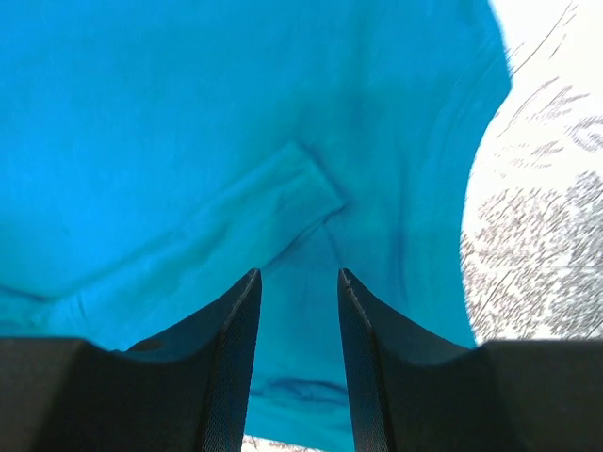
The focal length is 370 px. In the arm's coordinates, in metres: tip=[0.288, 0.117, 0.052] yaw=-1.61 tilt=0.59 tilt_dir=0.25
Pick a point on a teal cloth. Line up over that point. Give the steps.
Teal cloth: at (191, 143)
Where the gripper would land: (314, 245)
Error right in the image ≈ -0.061 m
Error up in the image ≈ 0.050 m
Image right, in the arm's axes = (cos(yaw), sin(yaw)) = (cos(-1.61), sin(-1.61)) = (-0.039, -0.999)
Image up, in the arm's axes = (-sin(yaw), cos(yaw)) = (0.999, -0.039)
Move = error right × image right + error up × image up = -0.061 × (-0.039, -0.999) + 0.050 × (0.999, -0.039) = (0.052, 0.059) m
Target = tip + move = (0.288, 0.117) + (0.052, 0.059) = (0.340, 0.176) m
Length of the move = √(0.052² + 0.059²) = 0.079 m
Lined up before the move (within 0.02 m)? 0.079 ≥ 0.02, so no
